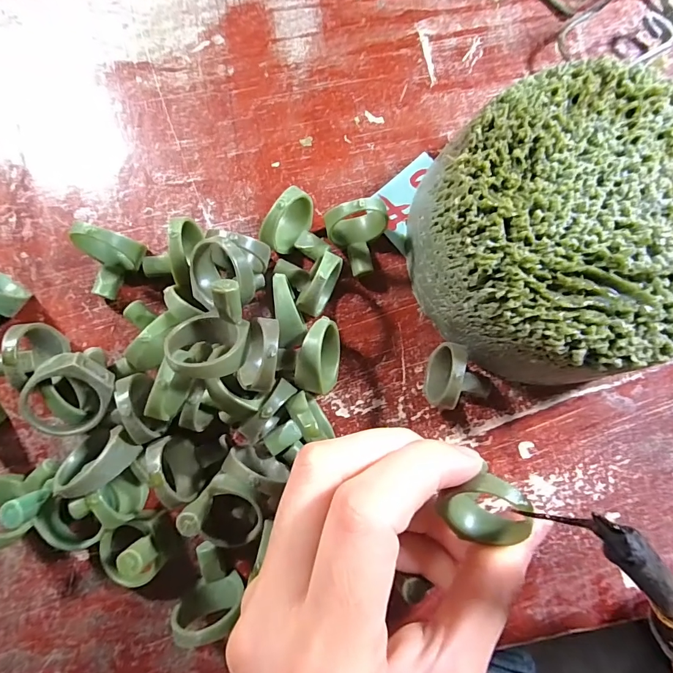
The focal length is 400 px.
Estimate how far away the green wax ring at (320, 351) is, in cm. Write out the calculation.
Endpoints: (323, 317), (314, 394)
Actual span ≈ 2.9 cm
Span in the image = √((323 − 314)² + (394 − 317)²) = 78 px
Depth = focal length × actual span ÷ span in the image = 400 × 2.9 ÷ 78 = 14.9 cm
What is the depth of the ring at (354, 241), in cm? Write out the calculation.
Endpoints: (355, 199), (355, 276)
Actual span ≈ 3.0 cm
Span in the image = 276 − 199 = 77 px
Depth = focal length × actual span ÷ span in the image = 400 × 3.0 ÷ 77 = 15.6 cm
